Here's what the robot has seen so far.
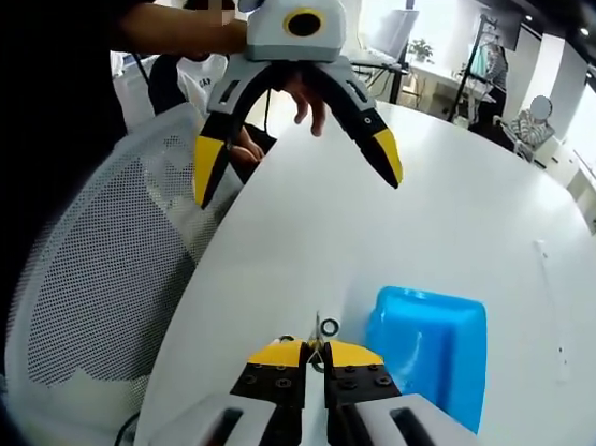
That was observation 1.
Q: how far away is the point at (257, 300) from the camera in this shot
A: ~0.231 m.
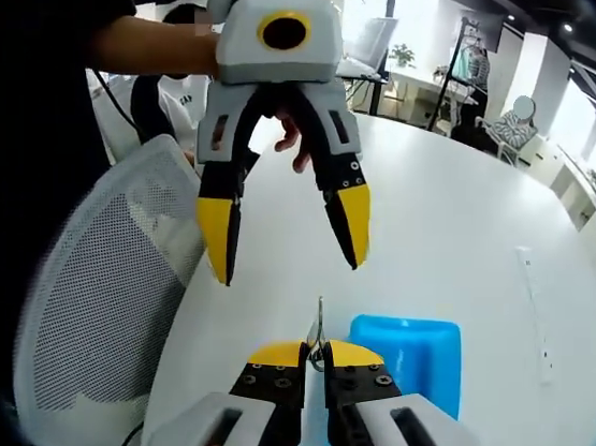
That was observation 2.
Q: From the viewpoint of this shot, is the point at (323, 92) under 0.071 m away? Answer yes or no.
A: No.
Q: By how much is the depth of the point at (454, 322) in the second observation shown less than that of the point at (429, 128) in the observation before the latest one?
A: 0.290 m.
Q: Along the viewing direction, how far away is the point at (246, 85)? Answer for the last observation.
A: ~0.129 m.
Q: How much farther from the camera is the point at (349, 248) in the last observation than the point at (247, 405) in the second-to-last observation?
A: 0.084 m.
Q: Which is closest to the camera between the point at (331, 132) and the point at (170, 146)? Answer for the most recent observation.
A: The point at (331, 132).
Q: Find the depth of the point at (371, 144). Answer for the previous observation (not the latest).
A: ~0.168 m.
